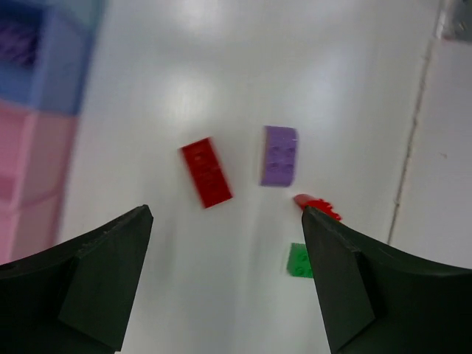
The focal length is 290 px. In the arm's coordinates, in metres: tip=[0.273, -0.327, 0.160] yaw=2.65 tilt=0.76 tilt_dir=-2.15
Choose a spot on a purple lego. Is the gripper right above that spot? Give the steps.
Purple lego: pixel (281, 138)
Where the gripper would land: (219, 180)
Offset right in the picture ≈ 0.062 m
Offset up in the picture ≈ 0.040 m
Picture right, in the arm's axes = (cos(yaw), sin(yaw)) = (cos(2.65), sin(2.65)) = (-0.882, 0.472)
Picture up, in the arm's axes = (-sin(yaw), cos(yaw)) = (-0.472, -0.882)
Move = offset right × picture right + offset up × picture up = 0.062 × (-0.882, 0.472) + 0.040 × (-0.472, -0.882) = (-0.074, -0.006) m
New position = tip + move = (0.273, -0.327) + (-0.074, -0.006) = (0.199, -0.333) m
Length of the move = √((-0.074)² + (-0.006)²) = 0.074 m
Lined up (within 0.02 m)? 0.074 ≥ 0.02, so no
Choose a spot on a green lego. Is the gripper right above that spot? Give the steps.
Green lego: pixel (299, 267)
Where the gripper would land: (219, 180)
Offset right in the picture ≈ 0.084 m
Offset up in the picture ≈ -0.097 m
Picture right, in the arm's axes = (cos(yaw), sin(yaw)) = (cos(2.65), sin(2.65)) = (-0.882, 0.472)
Picture up, in the arm's axes = (-sin(yaw), cos(yaw)) = (-0.472, -0.882)
Move = offset right × picture right + offset up × picture up = 0.084 × (-0.882, 0.472) + (-0.097) × (-0.472, -0.882) = (-0.028, 0.125) m
New position = tip + move = (0.273, -0.327) + (-0.028, 0.125) = (0.245, -0.202) m
Length of the move = √((-0.028)² + 0.125²) = 0.128 m
Lined up (within 0.02 m)? 0.128 ≥ 0.02, so no
